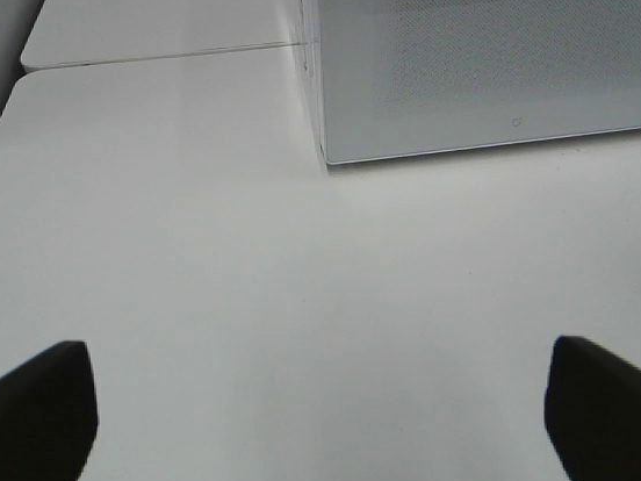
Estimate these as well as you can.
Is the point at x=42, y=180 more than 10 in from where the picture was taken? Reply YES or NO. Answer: YES
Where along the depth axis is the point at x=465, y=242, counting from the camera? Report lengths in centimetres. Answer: 46.7 cm
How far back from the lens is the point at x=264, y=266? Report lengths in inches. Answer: 18.2 in
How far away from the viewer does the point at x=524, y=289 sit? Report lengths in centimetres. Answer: 43.2 cm
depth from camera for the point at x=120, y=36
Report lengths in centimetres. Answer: 71.3 cm
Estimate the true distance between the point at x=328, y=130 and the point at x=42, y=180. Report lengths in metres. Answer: 0.279 m
